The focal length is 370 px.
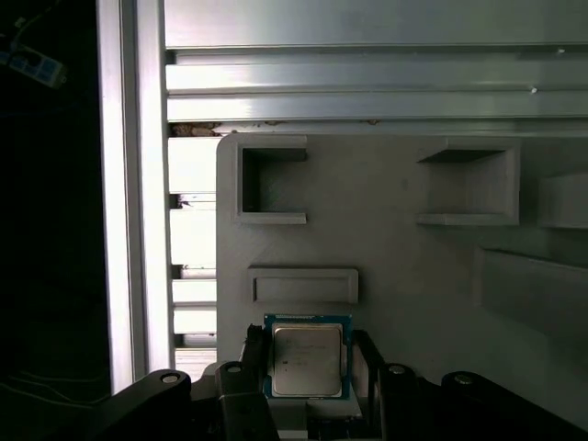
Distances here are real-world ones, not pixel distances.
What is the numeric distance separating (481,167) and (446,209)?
2.8 cm

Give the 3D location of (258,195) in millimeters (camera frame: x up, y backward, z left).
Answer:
(17, -194, 18)

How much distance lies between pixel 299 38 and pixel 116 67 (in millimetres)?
103

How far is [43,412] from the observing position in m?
1.076

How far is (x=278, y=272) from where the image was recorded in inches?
7.44

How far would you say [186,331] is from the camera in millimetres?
209

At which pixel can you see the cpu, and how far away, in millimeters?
[308, 357], 155 millimeters

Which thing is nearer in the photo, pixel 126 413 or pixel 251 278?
pixel 126 413

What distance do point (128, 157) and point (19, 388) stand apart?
1237mm

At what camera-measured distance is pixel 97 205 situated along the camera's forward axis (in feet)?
3.385

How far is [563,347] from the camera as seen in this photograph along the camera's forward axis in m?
0.201

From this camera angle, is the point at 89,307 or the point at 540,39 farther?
the point at 89,307

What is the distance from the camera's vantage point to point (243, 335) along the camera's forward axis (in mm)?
199

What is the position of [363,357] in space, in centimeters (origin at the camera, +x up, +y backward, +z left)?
(-4.7, -13.1, -2.6)

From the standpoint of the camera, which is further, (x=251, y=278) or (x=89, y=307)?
(x=89, y=307)

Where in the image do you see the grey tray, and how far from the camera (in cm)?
(394, 267), 19.8 cm

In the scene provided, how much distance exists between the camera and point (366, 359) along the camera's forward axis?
0.418ft

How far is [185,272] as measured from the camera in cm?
21.0

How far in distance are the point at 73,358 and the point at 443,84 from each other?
1219 mm
